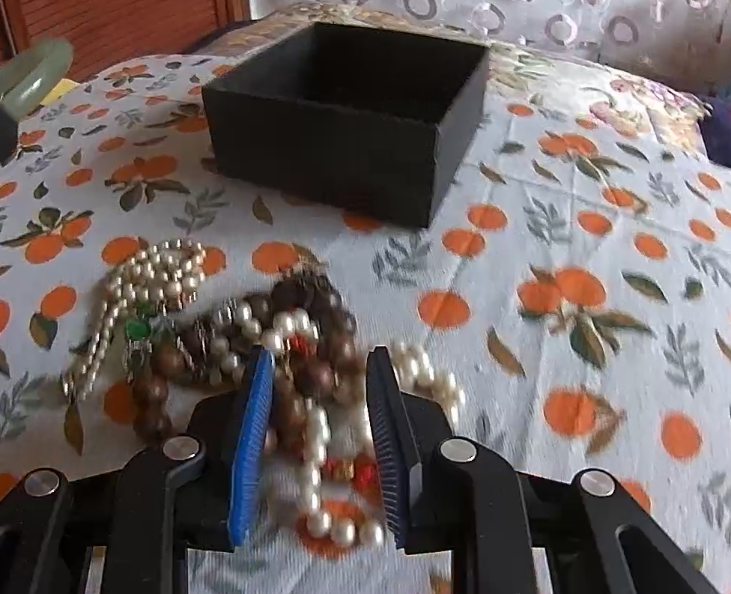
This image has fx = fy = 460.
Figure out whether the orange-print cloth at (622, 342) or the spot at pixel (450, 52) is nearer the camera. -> The orange-print cloth at (622, 342).
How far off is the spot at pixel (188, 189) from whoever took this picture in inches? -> 9.6 inches.
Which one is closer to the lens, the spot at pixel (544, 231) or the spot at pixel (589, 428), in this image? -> The spot at pixel (589, 428).
